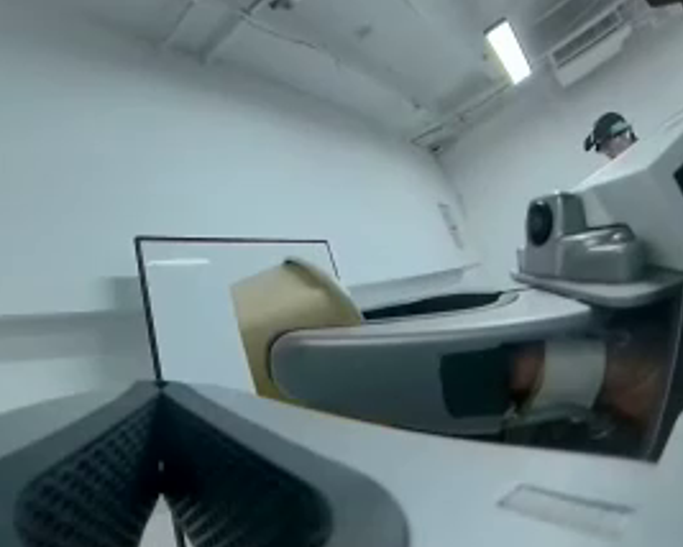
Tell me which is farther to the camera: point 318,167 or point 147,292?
point 318,167

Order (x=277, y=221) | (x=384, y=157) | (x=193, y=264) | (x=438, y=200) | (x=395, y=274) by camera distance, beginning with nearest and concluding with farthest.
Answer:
(x=193, y=264) < (x=277, y=221) < (x=395, y=274) < (x=384, y=157) < (x=438, y=200)

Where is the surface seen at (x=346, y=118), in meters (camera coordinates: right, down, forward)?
(0.114, -1.418, 3.603)

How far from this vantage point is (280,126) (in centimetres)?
262.2

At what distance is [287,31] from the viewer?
2297mm

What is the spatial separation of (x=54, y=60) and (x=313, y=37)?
1.89m

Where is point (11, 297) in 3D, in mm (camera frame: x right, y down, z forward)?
(-1009, 129, 935)

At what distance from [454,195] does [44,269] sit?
5.20m

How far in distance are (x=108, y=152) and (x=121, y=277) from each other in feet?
1.91

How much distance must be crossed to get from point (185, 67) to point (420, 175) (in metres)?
3.23

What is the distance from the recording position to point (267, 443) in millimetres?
83

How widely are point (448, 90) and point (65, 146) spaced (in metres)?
4.18

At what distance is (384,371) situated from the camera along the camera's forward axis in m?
0.13

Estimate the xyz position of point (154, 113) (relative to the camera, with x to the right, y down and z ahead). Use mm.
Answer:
(-892, -809, 1685)

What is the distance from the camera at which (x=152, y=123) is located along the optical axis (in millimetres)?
1647

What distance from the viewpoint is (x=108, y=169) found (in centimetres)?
137.0

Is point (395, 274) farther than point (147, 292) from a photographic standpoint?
Yes

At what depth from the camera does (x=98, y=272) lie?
4.044 feet

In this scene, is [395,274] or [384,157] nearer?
[395,274]

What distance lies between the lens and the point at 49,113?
117.8 cm

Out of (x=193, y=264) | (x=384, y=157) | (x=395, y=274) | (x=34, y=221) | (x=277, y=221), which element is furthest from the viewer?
(x=384, y=157)

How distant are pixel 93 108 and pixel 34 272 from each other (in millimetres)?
856

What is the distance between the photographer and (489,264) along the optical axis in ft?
17.56
